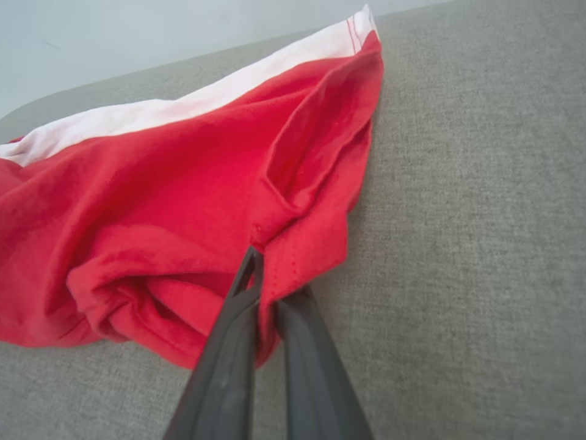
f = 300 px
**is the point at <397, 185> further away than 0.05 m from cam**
yes

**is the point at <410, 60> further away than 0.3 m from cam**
no

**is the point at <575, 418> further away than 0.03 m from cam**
yes

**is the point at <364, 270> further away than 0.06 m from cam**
yes

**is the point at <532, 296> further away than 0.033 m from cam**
yes

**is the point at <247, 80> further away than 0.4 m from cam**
no

